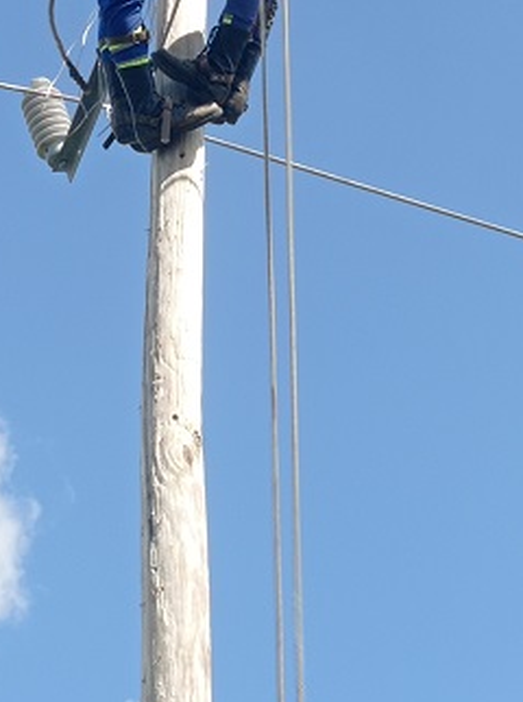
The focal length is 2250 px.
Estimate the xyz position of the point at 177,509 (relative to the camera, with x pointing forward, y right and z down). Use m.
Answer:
(5.54, -0.21, 0.39)

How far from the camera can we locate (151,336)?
586 cm

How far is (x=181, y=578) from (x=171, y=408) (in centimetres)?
49

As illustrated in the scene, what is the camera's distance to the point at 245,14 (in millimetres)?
6570

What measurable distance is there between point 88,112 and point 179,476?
1712 millimetres

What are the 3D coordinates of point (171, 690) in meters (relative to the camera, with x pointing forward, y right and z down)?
(5.24, -0.21, 0.78)

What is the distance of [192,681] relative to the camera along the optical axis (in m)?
5.27

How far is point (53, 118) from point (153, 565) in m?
2.19

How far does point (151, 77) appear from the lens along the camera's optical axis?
6379 mm

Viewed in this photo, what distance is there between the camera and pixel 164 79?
6423 mm

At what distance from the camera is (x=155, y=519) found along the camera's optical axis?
553 centimetres

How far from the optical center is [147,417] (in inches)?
225

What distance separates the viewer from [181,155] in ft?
20.6

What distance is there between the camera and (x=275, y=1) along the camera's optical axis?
6.73 meters

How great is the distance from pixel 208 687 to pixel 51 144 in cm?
244

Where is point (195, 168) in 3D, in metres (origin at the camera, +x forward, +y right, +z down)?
(6.27, -0.19, -0.51)
